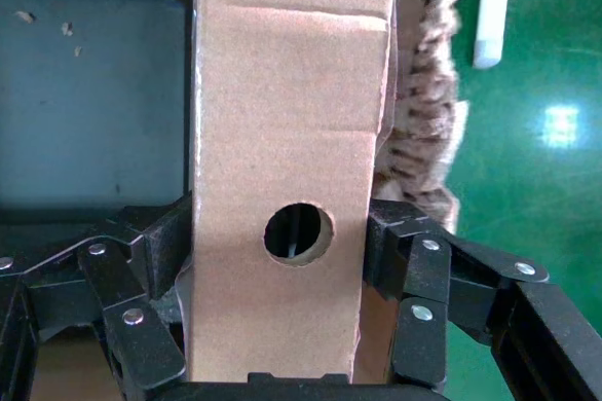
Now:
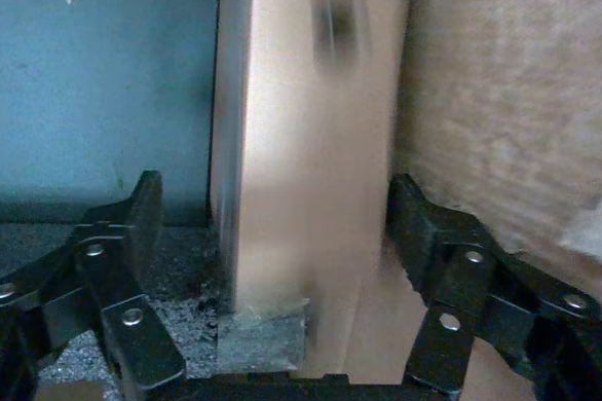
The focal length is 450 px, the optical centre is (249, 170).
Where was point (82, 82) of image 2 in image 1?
[88, 113]
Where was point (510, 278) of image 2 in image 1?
on the gripper
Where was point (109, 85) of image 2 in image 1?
[108, 114]
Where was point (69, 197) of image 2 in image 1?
[79, 202]
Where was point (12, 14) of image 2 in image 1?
[36, 66]
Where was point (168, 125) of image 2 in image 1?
[153, 143]
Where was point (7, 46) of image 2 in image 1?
[32, 89]
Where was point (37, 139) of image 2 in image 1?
[54, 157]
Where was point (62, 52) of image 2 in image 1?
[72, 92]
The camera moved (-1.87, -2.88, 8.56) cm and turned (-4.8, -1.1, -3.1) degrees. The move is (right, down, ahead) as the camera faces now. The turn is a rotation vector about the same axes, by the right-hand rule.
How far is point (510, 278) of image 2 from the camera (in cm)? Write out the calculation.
Match in image 1: it moves with the camera, so can't triangulate
Estimated depth: about 10.4 cm
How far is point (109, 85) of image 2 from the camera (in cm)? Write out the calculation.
Match in image 1: (108, 114)
Lens distortion: small
Without the rotation = (108, 114) rotated by (4.8, 1.1, 3.1) degrees = (120, 68)
Disparity in y = 68 - 85 = -17 px
Pixels from centre = 68 - 170 = -102 px
Depth = (focal length * move down - pixels from centre * move ahead) / disparity = (450 * (-2.88) - (-102) * 8.56) / (-17) = (-1296 - (-873.12)) / (-17) = -422.88 / (-17) = 24.9 cm
